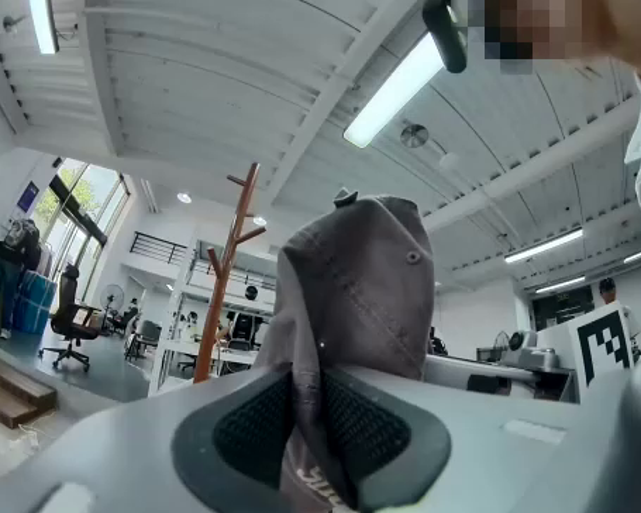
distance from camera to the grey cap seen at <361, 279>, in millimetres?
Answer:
123 mm
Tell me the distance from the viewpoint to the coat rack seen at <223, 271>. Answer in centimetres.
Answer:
52 cm
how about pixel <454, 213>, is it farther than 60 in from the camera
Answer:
yes
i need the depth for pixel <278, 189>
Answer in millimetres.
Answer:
2228 mm
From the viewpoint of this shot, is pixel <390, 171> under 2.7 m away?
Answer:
yes
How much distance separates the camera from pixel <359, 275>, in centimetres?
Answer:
12 cm
